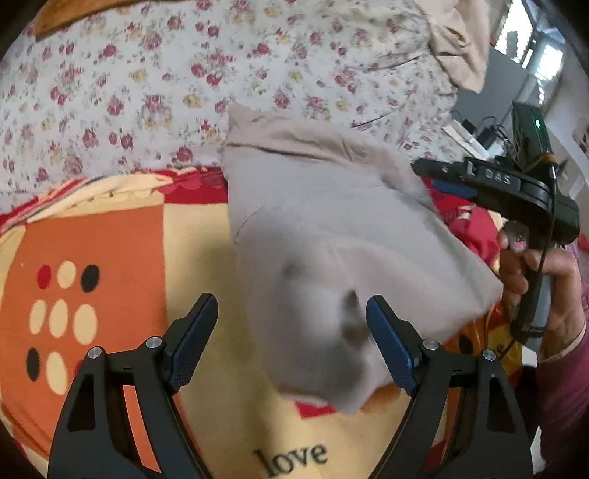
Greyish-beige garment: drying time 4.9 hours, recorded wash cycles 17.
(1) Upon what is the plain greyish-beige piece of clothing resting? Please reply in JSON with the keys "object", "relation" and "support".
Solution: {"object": "greyish-beige garment", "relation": "on", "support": "multicoloured patterned blanket"}
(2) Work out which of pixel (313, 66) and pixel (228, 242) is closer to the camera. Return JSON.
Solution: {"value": "pixel (228, 242)"}
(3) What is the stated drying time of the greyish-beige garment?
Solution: 4.9 hours
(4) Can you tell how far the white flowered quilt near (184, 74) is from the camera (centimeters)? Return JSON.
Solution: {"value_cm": 23.5}
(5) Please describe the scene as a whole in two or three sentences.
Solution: A greyish-beige garment lies on a multicoloured blanket bearing paw-like spots and the word "love", with a white floral fabric behind it. Two black gripper fingers extend into view from the bottom of the image. At the right, a person's hand holds another black device, and some cables are visible in the background.
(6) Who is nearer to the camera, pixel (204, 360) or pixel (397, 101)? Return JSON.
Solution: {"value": "pixel (204, 360)"}
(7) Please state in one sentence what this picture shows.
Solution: The picture shows a greyish-beige garment spread on a colourful patterned blanket, with black gripper fingers in the foreground and a hand holding a black device at the right.
